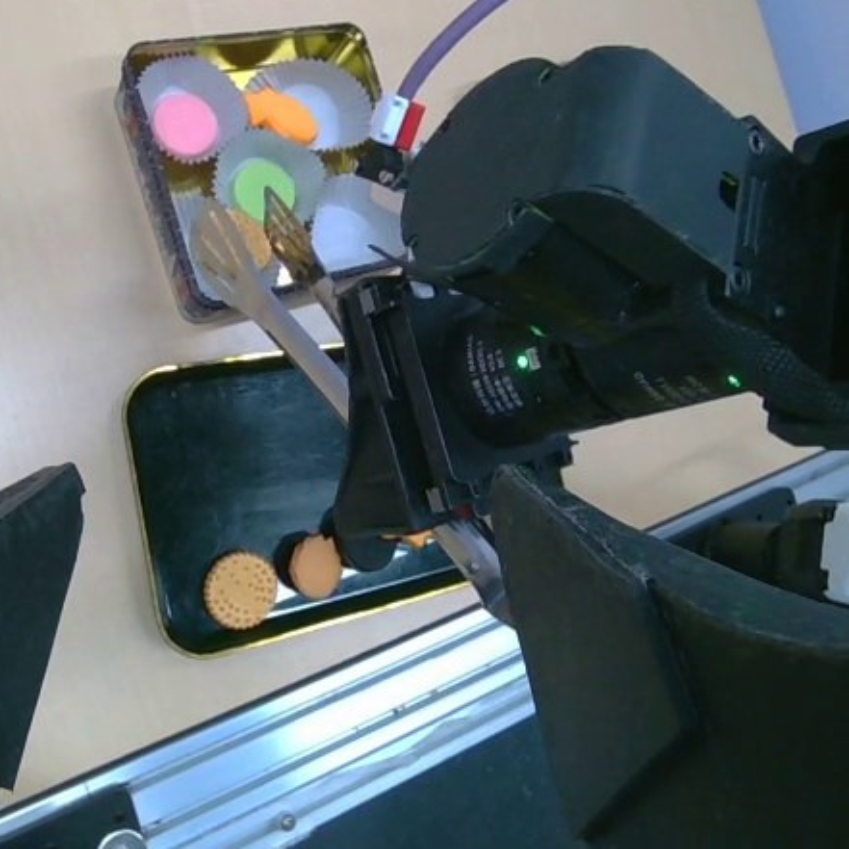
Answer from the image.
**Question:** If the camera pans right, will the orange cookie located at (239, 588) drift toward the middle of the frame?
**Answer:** No

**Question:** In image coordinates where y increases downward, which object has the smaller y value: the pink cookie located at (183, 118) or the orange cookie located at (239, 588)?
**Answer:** The pink cookie

